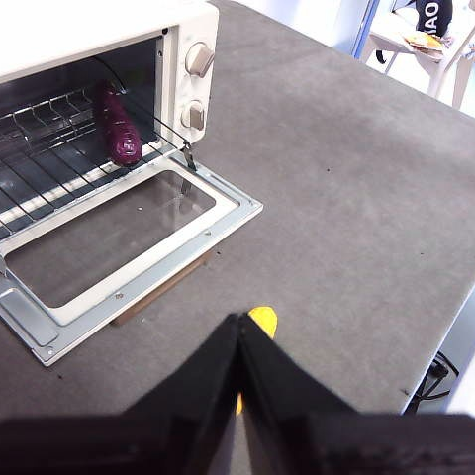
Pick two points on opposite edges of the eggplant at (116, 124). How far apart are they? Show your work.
Actual size ≈ 4.0 cm
Edges: (99, 131), (130, 119)
Size in pixels = √((130 - 99)² + (131 - 119)²) = 33 px
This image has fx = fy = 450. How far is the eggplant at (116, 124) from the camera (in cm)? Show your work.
Distance from the camera = focal length · actual size / size in pixels = 450 · 4.0 / 33 = 54.5 cm
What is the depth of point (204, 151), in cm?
66.6
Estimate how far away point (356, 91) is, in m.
0.860
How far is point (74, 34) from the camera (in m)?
0.414
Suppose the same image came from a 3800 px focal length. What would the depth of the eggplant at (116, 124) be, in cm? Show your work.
Distance from the camera = focal length · actual size / size in pixels = 3800 · 4.0 / 33 = 460.6 cm
